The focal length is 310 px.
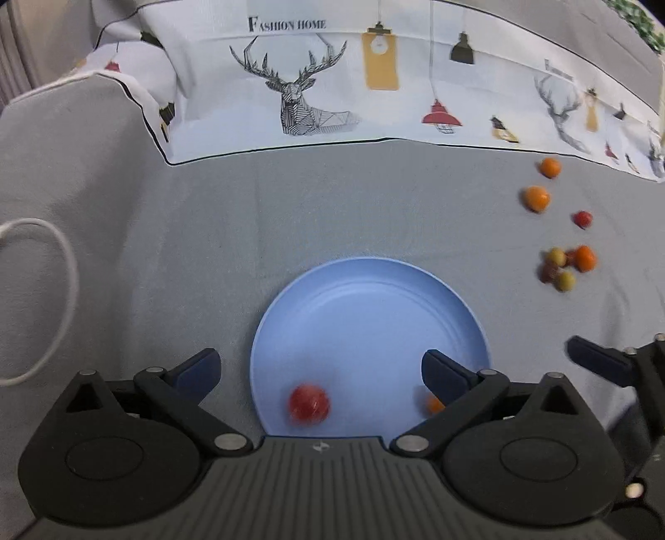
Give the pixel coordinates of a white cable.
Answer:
(73,280)

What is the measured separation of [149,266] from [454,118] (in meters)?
0.530

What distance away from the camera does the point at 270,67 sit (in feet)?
1.336

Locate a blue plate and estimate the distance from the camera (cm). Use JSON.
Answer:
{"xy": [374, 299], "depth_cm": 27.5}

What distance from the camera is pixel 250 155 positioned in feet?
1.286

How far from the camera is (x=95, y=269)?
0.205 m

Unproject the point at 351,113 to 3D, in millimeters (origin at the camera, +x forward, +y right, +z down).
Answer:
(443, 45, -261)

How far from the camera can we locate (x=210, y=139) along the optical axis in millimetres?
403

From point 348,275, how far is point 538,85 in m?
0.642

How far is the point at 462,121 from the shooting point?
467mm

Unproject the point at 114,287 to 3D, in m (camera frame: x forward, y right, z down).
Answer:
(0.235, -0.190, 0.009)

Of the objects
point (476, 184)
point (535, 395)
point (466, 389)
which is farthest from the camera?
point (476, 184)

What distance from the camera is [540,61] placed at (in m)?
0.418

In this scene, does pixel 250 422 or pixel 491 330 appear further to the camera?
pixel 491 330

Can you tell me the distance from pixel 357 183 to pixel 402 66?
0.276 metres

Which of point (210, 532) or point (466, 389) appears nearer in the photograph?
point (210, 532)

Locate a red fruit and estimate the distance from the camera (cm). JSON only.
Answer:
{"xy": [309, 404], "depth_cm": 20.7}

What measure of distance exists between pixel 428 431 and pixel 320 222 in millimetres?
286

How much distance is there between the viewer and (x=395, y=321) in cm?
26.6

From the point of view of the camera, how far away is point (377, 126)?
0.438 m
